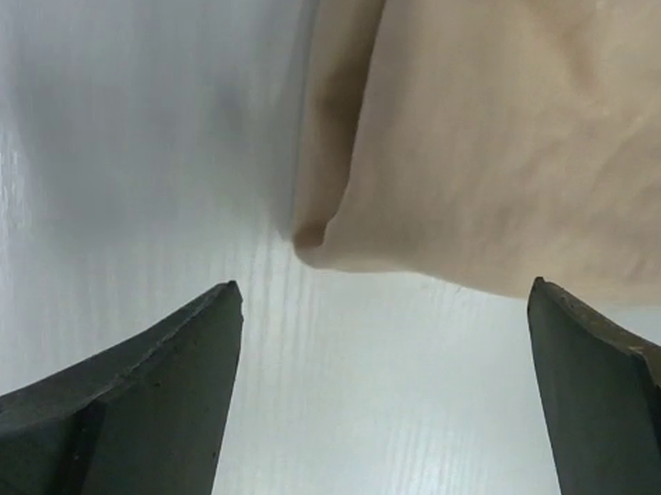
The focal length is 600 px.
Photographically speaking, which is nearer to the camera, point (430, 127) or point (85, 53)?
point (85, 53)

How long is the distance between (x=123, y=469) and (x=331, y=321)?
0.410 feet

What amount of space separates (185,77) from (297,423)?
4.80 inches

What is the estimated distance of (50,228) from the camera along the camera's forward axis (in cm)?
16.5

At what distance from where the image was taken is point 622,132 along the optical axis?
0.222 meters

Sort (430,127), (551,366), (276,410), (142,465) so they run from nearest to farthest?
(142,465)
(551,366)
(430,127)
(276,410)

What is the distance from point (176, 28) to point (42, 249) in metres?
0.068

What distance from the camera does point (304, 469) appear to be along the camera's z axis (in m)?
0.224

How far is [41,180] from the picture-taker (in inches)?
6.32

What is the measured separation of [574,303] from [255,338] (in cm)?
10.9

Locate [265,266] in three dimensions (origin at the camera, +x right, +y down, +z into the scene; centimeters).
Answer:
(-2.0, 0.6, 19.1)

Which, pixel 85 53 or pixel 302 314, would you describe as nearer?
pixel 85 53

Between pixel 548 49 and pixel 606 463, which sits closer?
pixel 606 463

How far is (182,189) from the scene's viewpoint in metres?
0.174

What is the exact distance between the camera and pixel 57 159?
16.0cm

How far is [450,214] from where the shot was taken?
0.202m

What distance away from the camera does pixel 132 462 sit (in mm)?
88

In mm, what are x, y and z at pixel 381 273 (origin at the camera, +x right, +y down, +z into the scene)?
(18, 9, 207)

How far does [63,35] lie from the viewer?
0.495ft

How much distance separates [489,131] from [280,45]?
0.247 ft

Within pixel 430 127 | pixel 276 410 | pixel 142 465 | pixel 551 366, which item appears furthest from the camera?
pixel 276 410

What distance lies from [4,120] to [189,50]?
47 mm

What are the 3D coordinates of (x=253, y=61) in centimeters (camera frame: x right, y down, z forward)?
(-2.1, -5.2, 16.8)
